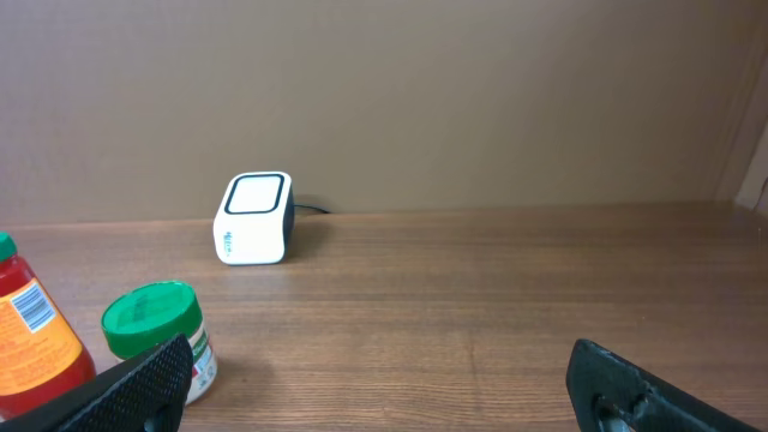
whats the distance gripper tips -> the sauce bottle at (46, 361)
306 mm.
Distance between end-effector fingertips and the round green-lidded jar at (156, 312)?
258 mm.
